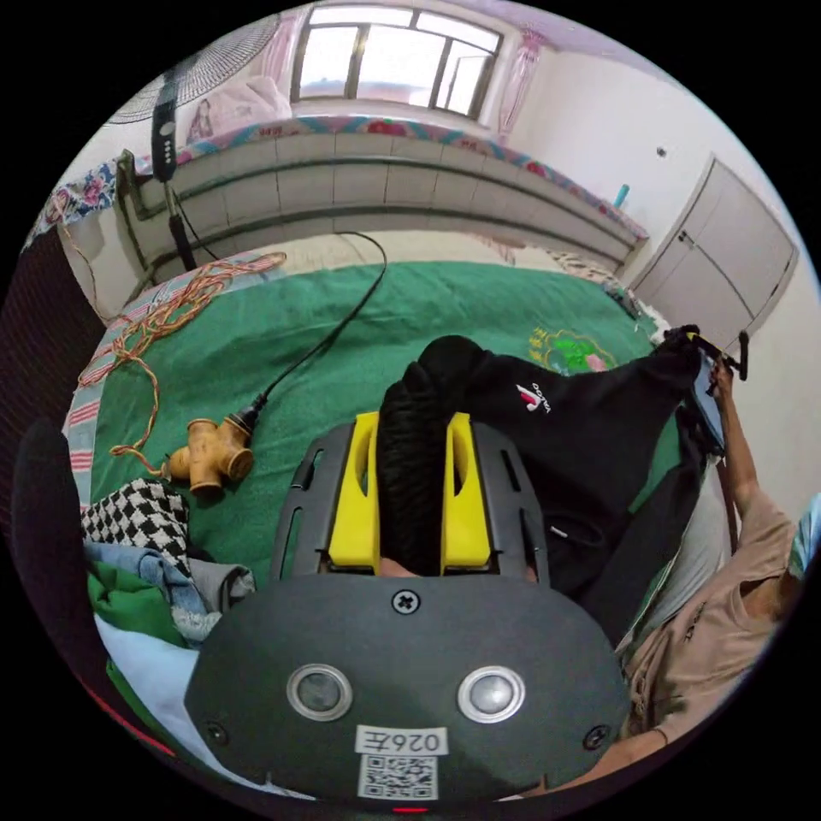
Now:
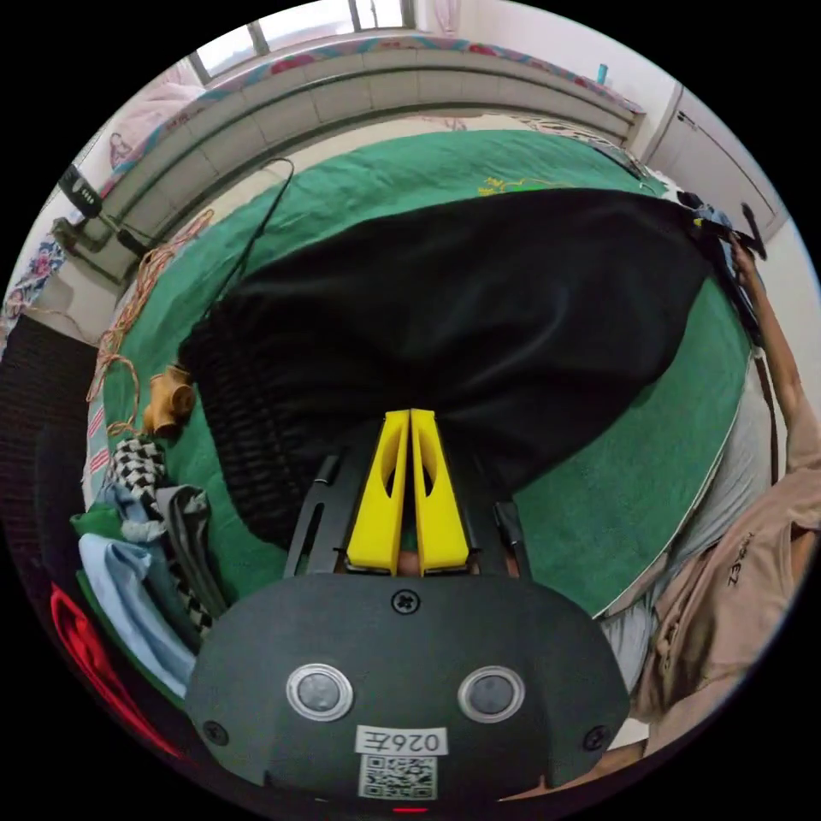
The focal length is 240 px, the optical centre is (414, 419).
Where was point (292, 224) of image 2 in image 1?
[383, 322]
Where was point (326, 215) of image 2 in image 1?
[415, 326]
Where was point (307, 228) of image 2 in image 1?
[396, 332]
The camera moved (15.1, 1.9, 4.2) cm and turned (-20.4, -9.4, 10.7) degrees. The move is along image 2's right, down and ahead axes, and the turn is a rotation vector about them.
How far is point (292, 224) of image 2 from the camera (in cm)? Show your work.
Same point in image 1: (383, 322)
Lens distortion: too large to triangulate
Depth ≈ 26.5 cm
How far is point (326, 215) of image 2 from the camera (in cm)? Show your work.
Same point in image 1: (415, 326)
Lens distortion: too large to triangulate
Depth ≈ 27.0 cm
